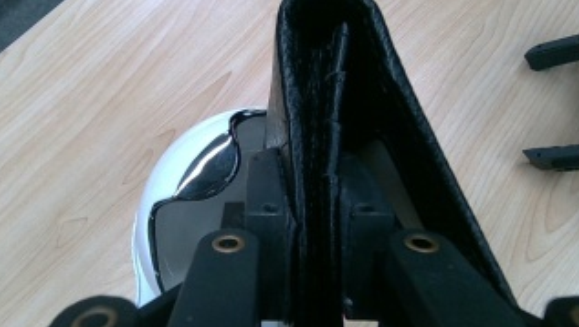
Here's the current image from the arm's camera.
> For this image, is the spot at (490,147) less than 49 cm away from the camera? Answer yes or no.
Yes.
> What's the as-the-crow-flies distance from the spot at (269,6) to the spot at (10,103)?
It comes to 251 mm.
